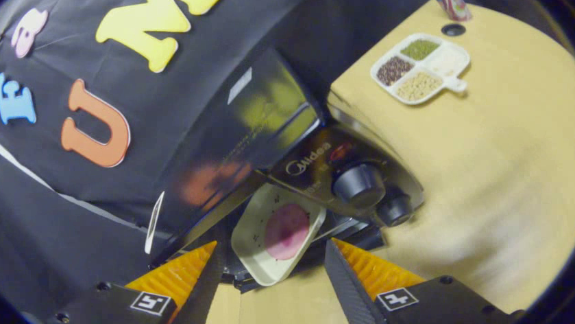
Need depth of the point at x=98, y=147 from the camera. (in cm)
50.5 centimetres
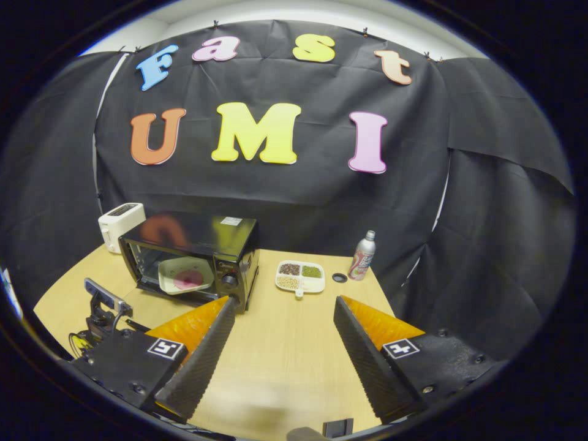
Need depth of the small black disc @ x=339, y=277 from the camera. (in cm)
60.2 centimetres
